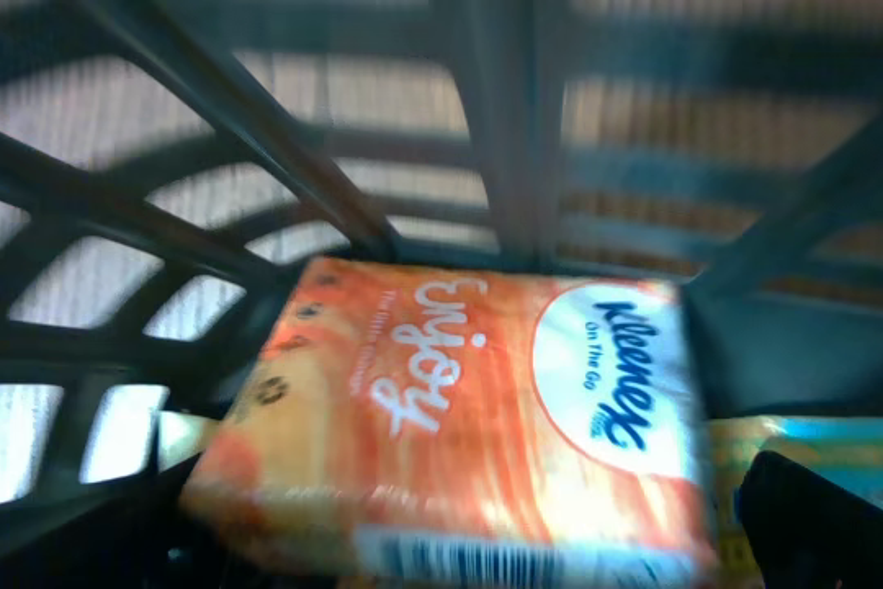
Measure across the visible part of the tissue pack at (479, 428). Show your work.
Physical size ≈ 7.0 cm
Endpoints: (231, 411), (704, 445)
Apparent size = √((704 - 231)² + (445 - 411)²) = 474 px
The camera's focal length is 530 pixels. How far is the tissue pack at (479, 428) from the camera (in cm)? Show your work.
Depth = focal length × physical size / apparent size = 530 × 7.0 / 474 = 7.8 cm
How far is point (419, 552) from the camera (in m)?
0.07
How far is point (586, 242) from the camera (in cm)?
8.3
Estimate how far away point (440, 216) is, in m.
0.08
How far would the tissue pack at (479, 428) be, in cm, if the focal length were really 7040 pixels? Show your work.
Depth = focal length × physical size / apparent size = 7040 × 7.0 / 474 = 104.0 cm
